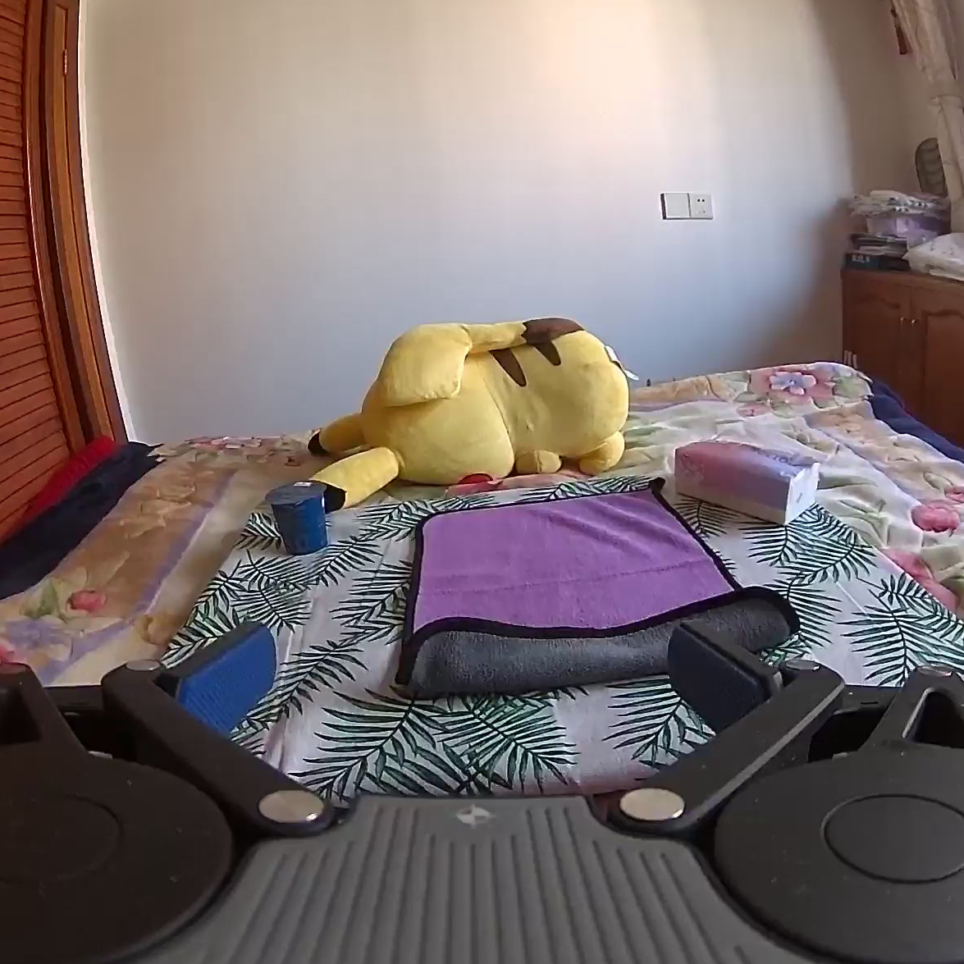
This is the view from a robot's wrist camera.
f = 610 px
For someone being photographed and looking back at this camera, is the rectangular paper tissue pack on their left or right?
left

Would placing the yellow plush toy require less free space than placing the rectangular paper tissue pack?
no

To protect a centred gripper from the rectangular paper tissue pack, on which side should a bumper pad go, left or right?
right

